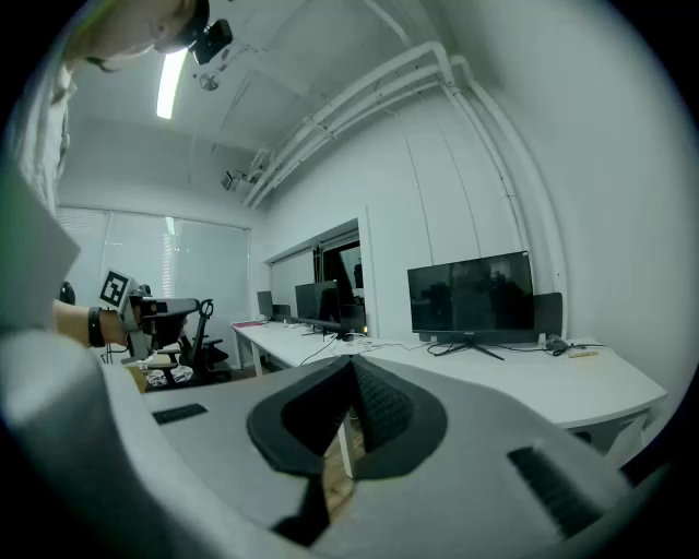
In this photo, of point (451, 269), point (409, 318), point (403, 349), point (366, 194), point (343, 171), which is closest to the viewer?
point (451, 269)

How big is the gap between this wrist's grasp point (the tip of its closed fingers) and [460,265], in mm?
834

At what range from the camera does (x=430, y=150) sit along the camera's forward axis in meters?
1.015

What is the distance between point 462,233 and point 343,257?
1263 millimetres

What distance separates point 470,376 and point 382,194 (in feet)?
4.404

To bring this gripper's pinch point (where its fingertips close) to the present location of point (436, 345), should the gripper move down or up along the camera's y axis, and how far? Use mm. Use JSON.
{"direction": "down", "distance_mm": 375}

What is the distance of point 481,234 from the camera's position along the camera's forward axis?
2.735 ft

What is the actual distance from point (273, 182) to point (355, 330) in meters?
2.366

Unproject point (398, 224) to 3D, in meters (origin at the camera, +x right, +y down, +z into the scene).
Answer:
(0.355, -0.375, 1.198)

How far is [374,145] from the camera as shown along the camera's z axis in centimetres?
135.6

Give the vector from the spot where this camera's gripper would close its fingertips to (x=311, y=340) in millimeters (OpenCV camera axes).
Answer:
(-319, 495, 1168)

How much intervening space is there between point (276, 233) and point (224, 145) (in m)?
2.086

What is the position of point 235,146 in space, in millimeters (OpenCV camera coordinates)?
(-2147, -2346, 2203)

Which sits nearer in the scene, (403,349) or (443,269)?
(443,269)

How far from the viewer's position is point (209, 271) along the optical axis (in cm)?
218.9

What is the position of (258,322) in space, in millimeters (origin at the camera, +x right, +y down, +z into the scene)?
(-1383, 730, 2196)

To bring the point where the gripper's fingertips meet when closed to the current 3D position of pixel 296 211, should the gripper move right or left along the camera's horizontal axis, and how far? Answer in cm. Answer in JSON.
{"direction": "left", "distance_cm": 76.4}

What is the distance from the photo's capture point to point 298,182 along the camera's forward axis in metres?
2.203

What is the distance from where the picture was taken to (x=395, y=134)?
1.206m

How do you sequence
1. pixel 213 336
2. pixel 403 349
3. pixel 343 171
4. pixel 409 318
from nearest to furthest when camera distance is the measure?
pixel 403 349 < pixel 409 318 < pixel 343 171 < pixel 213 336

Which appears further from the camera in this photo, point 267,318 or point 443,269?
point 267,318

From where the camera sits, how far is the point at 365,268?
1359mm

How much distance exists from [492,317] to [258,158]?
3.214 m

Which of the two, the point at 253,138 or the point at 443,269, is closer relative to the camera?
the point at 443,269

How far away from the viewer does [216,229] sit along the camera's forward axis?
2323 millimetres

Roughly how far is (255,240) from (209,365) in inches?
86.50

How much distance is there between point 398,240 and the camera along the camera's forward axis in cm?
119.6
